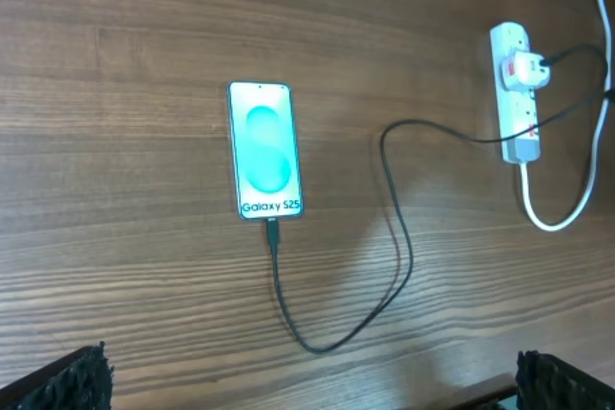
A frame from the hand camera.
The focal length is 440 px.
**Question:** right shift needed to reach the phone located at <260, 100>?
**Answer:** Nope

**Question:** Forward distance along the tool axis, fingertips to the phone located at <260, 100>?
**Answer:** 40.4 cm

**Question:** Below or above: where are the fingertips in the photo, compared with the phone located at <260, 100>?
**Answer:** Below

